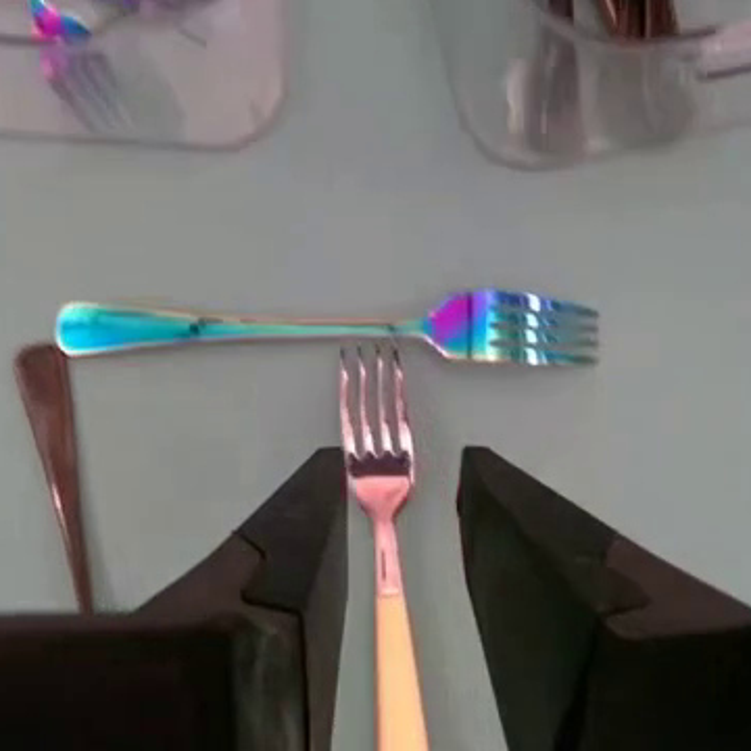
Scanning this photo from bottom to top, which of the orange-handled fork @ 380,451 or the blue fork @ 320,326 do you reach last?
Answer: the blue fork
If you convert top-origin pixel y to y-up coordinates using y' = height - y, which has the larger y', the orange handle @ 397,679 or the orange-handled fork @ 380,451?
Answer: the orange-handled fork
